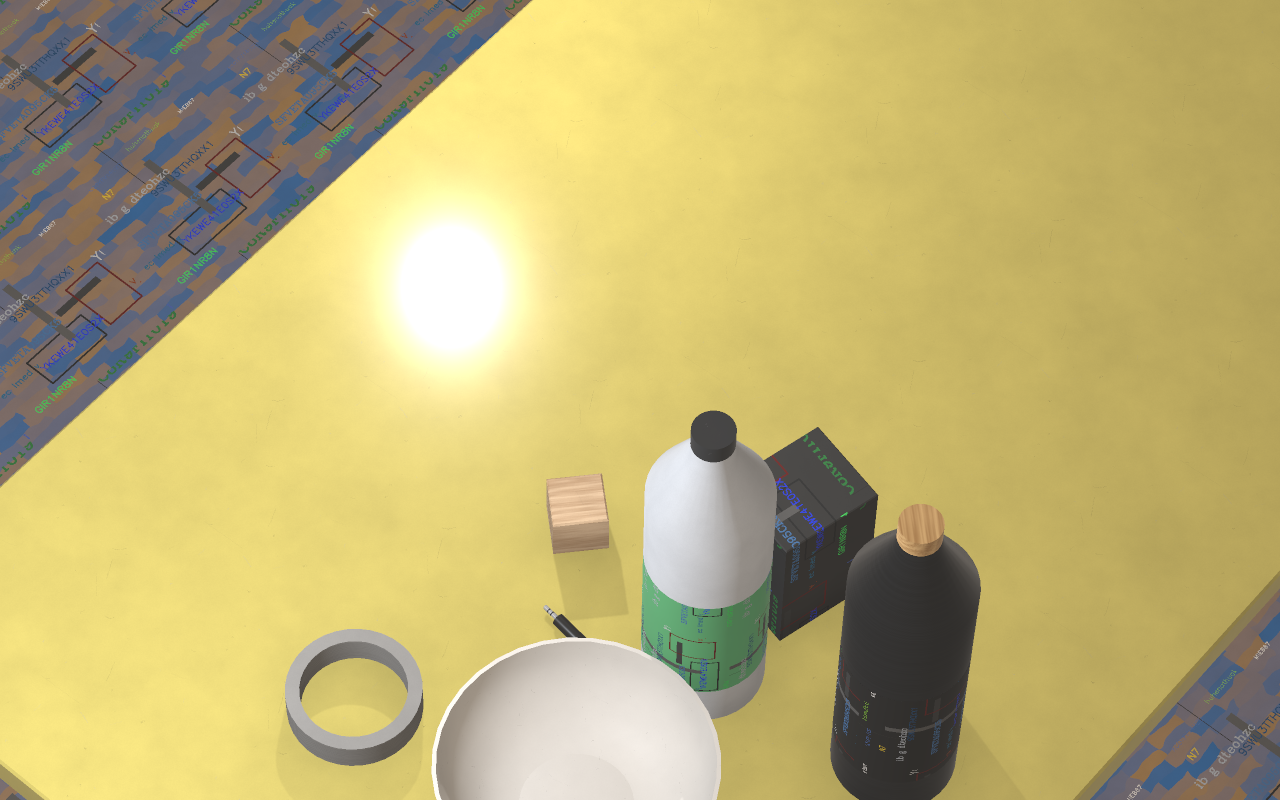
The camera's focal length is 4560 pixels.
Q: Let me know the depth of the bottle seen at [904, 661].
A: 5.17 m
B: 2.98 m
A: B
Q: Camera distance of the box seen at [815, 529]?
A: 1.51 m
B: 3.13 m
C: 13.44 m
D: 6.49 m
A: B
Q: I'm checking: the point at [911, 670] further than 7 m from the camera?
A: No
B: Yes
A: A
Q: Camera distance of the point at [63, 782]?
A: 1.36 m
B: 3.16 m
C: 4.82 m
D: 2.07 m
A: B
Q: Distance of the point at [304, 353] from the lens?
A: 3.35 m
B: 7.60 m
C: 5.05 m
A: A
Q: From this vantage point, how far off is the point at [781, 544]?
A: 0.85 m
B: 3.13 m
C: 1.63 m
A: B
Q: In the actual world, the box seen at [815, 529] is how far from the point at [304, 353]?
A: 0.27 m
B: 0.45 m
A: B
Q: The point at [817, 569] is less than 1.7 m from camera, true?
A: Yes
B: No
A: B
